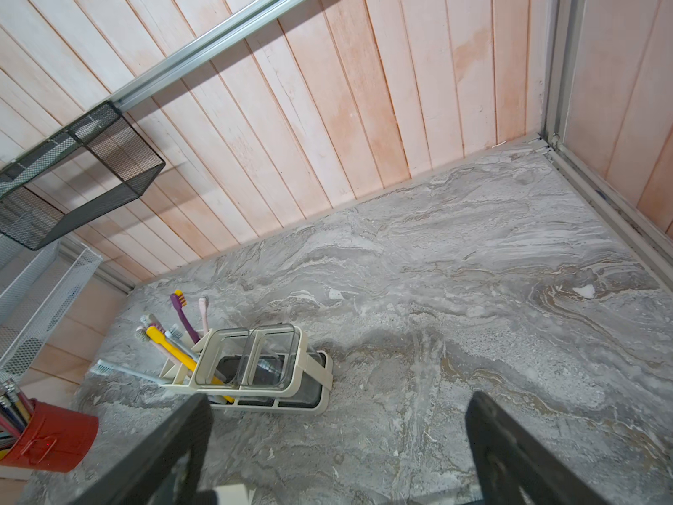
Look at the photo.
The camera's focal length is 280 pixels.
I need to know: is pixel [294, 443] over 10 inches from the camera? yes
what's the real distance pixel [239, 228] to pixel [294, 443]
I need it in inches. 20.2 inches
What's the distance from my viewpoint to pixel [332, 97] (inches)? 20.9 inches
